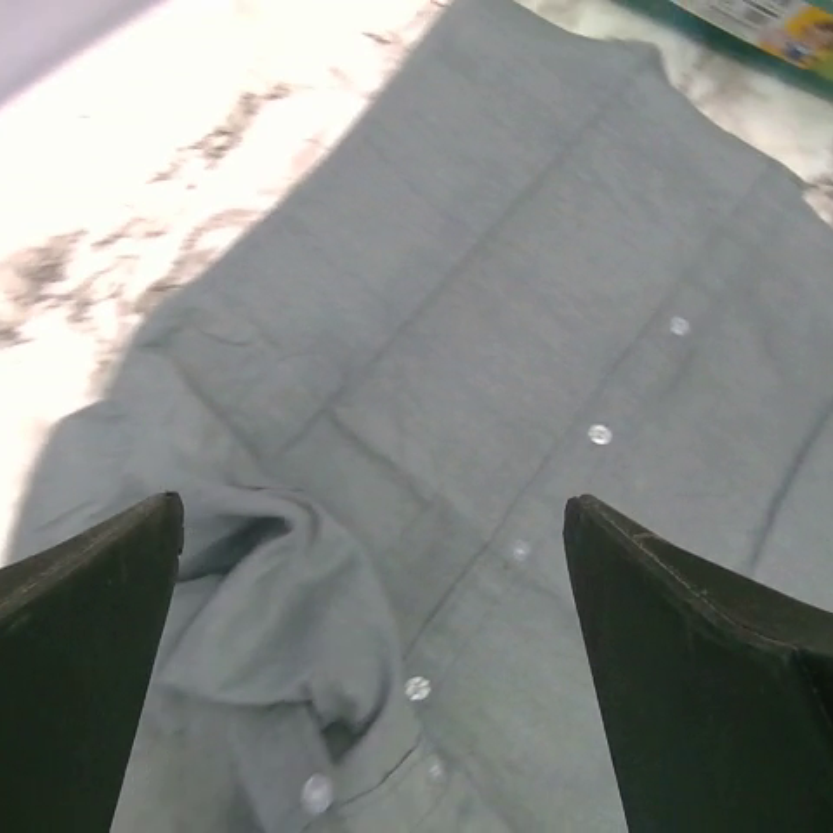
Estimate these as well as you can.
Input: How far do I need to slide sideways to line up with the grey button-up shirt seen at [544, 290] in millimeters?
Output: 92 millimetres to the right.
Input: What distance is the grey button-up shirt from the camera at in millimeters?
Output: 405 millimetres.
